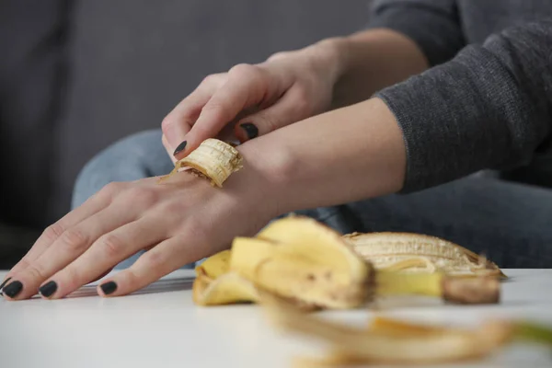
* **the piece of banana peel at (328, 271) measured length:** 15.5 centimetres
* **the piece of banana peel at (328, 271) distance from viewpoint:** 56.0 centimetres
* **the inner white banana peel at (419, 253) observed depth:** 67.2 centimetres
